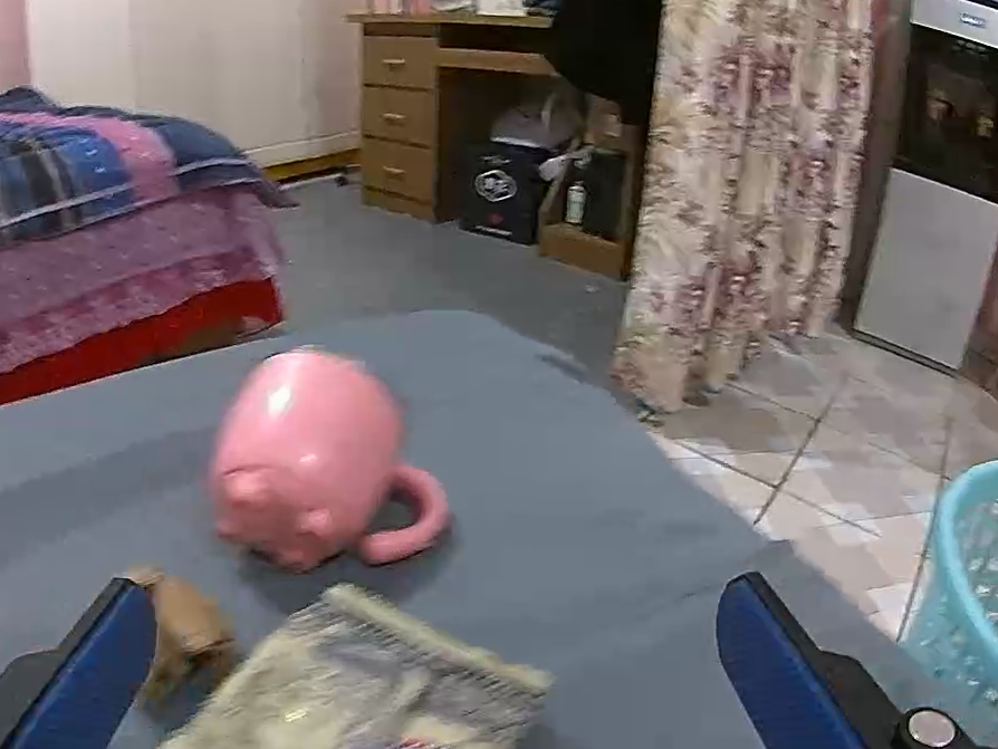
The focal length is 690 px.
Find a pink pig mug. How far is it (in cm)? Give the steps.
Location: (305, 464)
Edges: (316, 349), (334, 554)
Apparent size = sqrt((334 - 316)^2 + (554 - 349)^2) = 206 px
Actual size ≈ 8.6 cm
Distance from the camera = focal length * actual size / apparent size = 690 * 8.6 / 206 = 28.8 cm
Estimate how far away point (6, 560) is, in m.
0.27
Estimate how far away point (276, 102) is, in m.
2.69
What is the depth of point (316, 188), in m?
2.78
